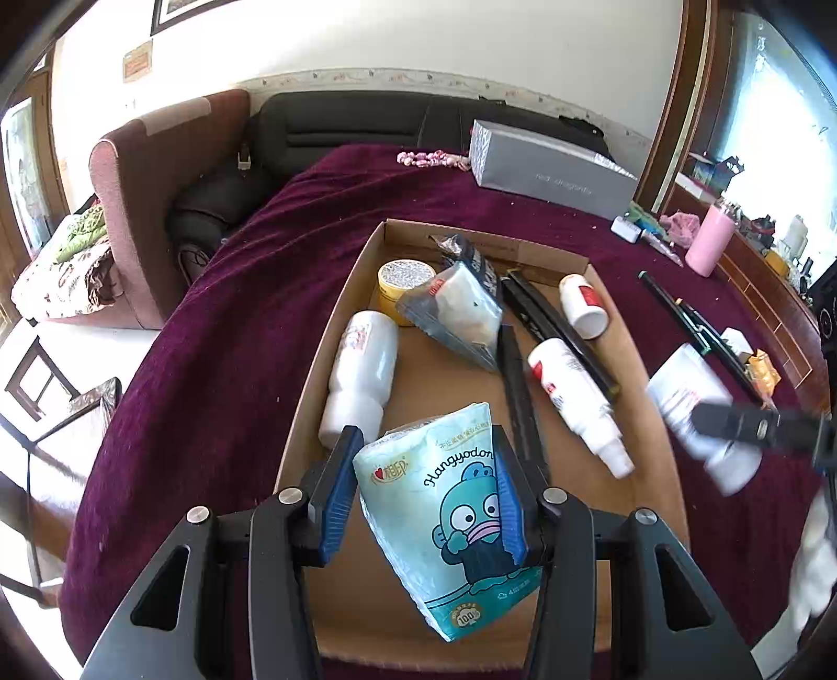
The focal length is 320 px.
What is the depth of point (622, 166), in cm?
137.8
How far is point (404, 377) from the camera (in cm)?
19.7
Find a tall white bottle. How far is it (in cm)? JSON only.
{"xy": [361, 372], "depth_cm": 15.8}
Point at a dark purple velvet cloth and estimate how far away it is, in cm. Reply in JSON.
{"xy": [220, 325], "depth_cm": 19.9}
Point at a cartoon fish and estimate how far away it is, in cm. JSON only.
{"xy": [450, 518], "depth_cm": 9.1}
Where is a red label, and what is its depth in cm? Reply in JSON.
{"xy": [589, 297], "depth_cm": 23.1}
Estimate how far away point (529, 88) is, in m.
1.144
